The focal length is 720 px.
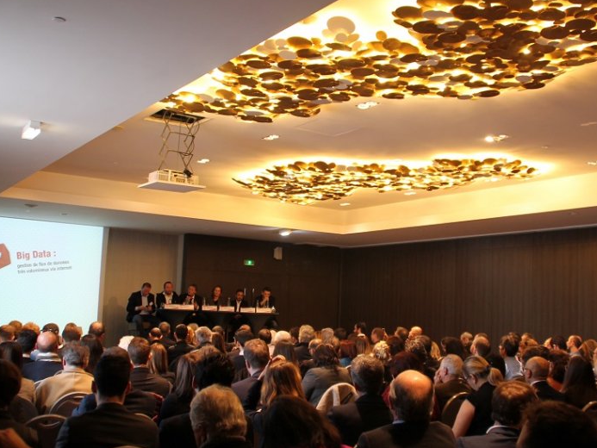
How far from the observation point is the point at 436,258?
17.4m

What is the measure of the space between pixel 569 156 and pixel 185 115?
226 inches

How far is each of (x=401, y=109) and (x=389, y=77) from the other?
59.2 inches

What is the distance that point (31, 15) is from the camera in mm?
4983

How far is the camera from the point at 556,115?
861 centimetres

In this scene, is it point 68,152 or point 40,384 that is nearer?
point 40,384

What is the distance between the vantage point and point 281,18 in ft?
16.0

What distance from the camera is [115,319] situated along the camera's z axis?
17.5m

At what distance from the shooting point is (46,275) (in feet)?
55.0

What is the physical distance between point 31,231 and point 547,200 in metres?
11.2

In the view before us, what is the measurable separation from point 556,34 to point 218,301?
1221 centimetres

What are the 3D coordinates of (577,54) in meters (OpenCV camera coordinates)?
(2.51, -1.53, 6.31)

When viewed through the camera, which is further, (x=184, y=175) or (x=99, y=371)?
(x=184, y=175)

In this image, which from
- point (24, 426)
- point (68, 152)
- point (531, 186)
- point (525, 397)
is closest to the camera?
point (24, 426)

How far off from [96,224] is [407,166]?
847 cm

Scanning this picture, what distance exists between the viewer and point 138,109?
23.6 ft

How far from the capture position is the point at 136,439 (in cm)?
354

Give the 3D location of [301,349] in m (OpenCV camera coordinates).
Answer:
(0.03, 1.52, 8.68)

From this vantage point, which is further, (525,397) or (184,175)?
(184,175)

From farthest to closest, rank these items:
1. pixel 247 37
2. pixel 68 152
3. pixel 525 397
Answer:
1. pixel 68 152
2. pixel 247 37
3. pixel 525 397

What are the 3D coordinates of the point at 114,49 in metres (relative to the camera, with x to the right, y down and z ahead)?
(-1.39, -1.32, 5.54)

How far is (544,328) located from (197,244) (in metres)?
8.59

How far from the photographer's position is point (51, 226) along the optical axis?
16966 millimetres
